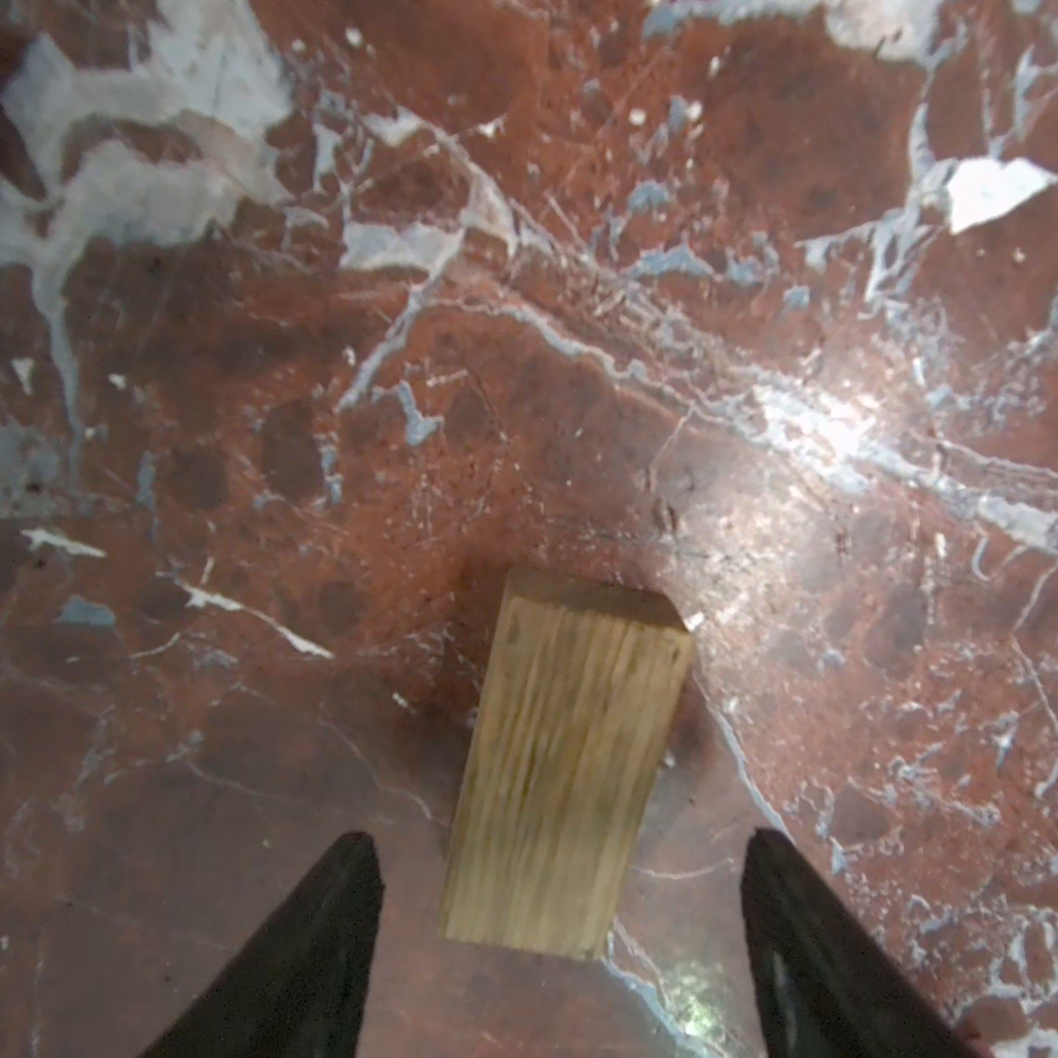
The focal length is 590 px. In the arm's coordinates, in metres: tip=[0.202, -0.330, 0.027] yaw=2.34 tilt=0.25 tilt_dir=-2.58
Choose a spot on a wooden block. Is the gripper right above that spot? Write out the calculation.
Wooden block: at (565, 770)
Where the gripper would land: (559, 848)
Error right in the picture ≈ 0.001 m
Error up in the picture ≈ 0.014 m
Picture right, in the arm's axes = (cos(yaw), sin(yaw)) = (cos(2.34), sin(2.34)) = (-0.696, 0.718)
Picture up, in the arm's axes = (-sin(yaw), cos(yaw)) = (-0.718, -0.696)
Move = error right × picture right + error up × picture up = 0.001 × (-0.696, 0.718) + 0.014 × (-0.718, -0.696) = (-0.011, -0.009) m
Target = tip + move = (0.202, -0.330) + (-0.011, -0.009) = (0.191, -0.339) m
Length of the move = √((-0.011)² + (-0.009)²) = 0.014 m
Lined up (within 0.02 m)? 0.014 < 0.02, so yes
